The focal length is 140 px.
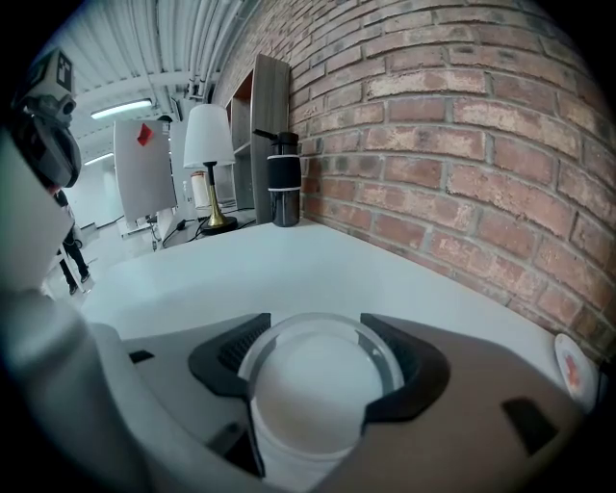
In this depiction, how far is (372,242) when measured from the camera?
32.3 cm

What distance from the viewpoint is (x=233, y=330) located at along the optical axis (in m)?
0.075

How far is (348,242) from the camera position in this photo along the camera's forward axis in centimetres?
33.0

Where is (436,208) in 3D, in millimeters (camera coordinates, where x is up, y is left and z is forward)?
(63, -215, 201)

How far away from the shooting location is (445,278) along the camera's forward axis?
0.675 feet

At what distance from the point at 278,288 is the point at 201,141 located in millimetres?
423

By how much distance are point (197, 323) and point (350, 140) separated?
16.79 inches

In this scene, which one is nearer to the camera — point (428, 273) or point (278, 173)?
point (428, 273)

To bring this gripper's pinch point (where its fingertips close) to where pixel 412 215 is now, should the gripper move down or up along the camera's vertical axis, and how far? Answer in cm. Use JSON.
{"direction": "up", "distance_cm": 10.9}

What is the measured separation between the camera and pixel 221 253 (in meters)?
0.266

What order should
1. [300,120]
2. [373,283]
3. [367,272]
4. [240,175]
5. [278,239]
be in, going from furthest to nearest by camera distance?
[240,175]
[300,120]
[278,239]
[367,272]
[373,283]

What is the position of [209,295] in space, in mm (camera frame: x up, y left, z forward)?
(-68, 139, 168)

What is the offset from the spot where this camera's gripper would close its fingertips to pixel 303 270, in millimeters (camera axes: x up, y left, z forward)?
(13, 6, 125)

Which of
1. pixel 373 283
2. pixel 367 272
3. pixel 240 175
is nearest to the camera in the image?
pixel 373 283

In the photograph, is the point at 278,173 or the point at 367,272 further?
the point at 278,173

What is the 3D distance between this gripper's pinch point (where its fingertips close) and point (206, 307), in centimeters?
13.3

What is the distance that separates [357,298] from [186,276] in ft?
0.882

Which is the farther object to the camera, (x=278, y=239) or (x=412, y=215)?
(x=278, y=239)

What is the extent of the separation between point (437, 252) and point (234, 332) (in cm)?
31.3

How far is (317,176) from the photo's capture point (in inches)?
15.84

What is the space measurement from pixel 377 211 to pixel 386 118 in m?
0.191

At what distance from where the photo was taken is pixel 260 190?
0.454m

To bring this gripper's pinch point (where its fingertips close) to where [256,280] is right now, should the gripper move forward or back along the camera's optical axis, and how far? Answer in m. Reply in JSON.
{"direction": "forward", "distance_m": 0.097}

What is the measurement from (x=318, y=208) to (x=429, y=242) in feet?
1.010

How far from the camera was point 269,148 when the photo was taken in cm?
41.5

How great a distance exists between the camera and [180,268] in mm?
212

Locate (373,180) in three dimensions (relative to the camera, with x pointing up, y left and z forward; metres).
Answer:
(0.136, -0.131, 0.279)
